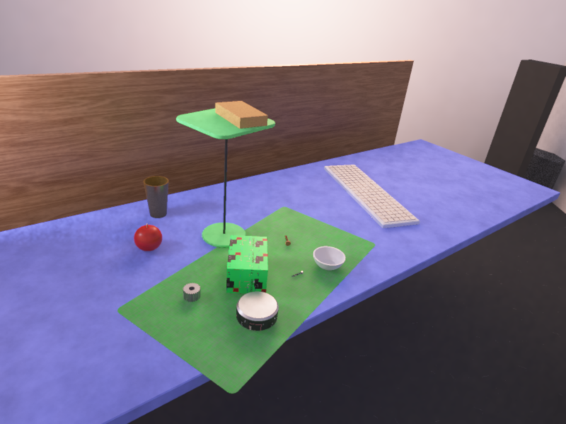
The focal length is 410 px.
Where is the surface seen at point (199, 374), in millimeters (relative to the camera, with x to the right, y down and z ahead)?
(-146, 283, 705)

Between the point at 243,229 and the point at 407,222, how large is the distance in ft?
1.625

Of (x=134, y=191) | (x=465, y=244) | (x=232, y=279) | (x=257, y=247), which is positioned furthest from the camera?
(x=134, y=191)

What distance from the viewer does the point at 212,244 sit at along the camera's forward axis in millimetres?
1038

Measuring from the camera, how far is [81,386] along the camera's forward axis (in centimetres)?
66.4

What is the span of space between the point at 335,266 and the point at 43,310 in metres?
0.623

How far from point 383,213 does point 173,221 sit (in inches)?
24.59

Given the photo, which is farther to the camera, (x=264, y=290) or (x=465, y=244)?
(x=465, y=244)

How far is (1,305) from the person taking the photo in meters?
0.802

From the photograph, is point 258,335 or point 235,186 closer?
point 258,335

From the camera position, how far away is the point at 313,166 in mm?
1567

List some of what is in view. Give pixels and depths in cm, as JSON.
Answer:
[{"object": "keyboard", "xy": [371, 196], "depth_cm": 134.1}, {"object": "bowl", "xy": [328, 258], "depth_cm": 103.1}, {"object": "cup", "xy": [156, 196], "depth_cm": 109.5}, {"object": "gear", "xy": [192, 292], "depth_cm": 85.2}]

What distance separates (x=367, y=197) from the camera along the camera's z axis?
4.374 ft

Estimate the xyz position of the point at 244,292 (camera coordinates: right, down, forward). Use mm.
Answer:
(-85, 177, 893)

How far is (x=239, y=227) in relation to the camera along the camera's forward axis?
1.116m

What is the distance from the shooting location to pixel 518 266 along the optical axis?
2447mm

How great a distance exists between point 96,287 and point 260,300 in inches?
14.05

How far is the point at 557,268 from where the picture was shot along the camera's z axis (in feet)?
8.064
